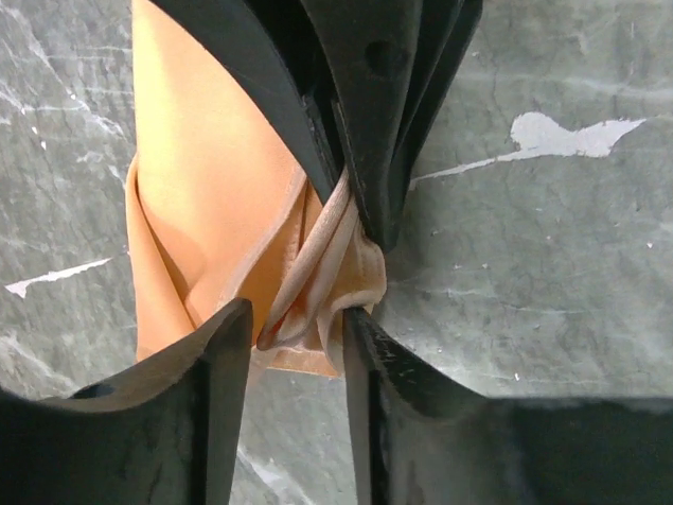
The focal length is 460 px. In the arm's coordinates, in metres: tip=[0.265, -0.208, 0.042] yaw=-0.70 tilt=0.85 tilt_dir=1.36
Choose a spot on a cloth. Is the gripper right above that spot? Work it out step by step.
Cloth: pixel (235, 234)
Where the gripper would land: (296, 306)
Gap right in the picture ≈ -0.043 m
Gap up in the picture ≈ 0.019 m
Picture right, in the arm's axes = (cos(yaw), sin(yaw)) = (cos(-0.70), sin(-0.70)) = (0.765, -0.644)
Picture up, in the arm's axes = (-sin(yaw), cos(yaw)) = (0.644, 0.765)
Move = gap right × picture right + gap up × picture up = -0.043 × (0.765, -0.644) + 0.019 × (0.644, 0.765) = (-0.021, 0.042) m
Target = tip + move = (0.265, -0.208) + (-0.021, 0.042) = (0.244, -0.166) m
Length of the move = √((-0.021)² + 0.042²) = 0.047 m
Lined up (within 0.02 m)? 0.047 ≥ 0.02, so no
